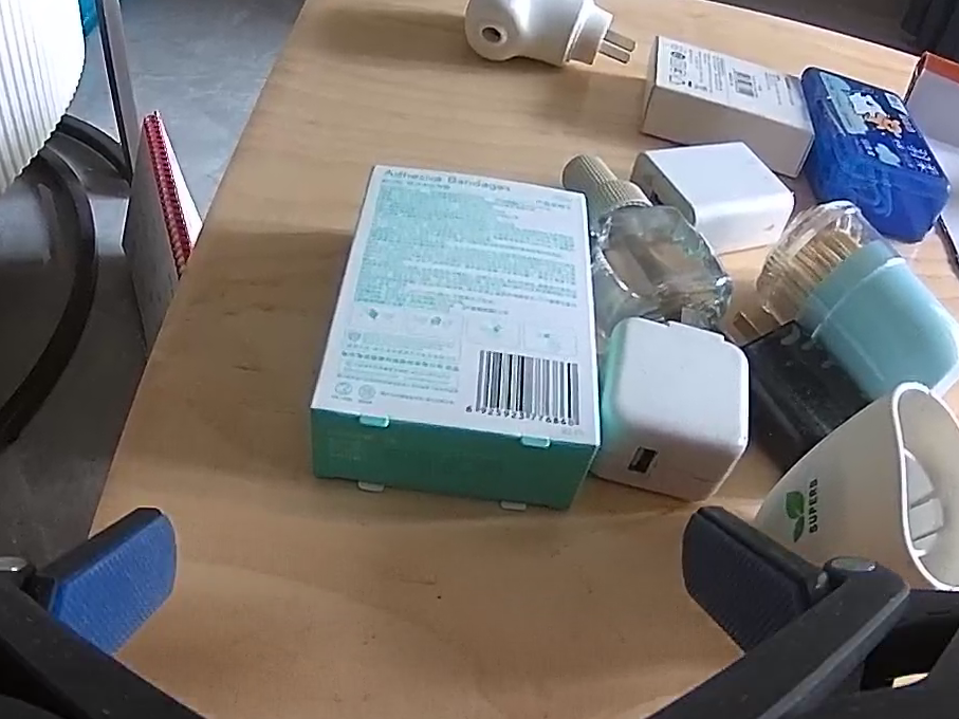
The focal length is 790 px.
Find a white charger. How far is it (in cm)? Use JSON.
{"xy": [674, 383], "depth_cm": 20.3}
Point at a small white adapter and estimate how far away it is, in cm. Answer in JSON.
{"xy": [527, 6], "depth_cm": 33.6}
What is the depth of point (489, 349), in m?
0.201
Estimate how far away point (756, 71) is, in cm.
34.2
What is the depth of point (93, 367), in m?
0.685
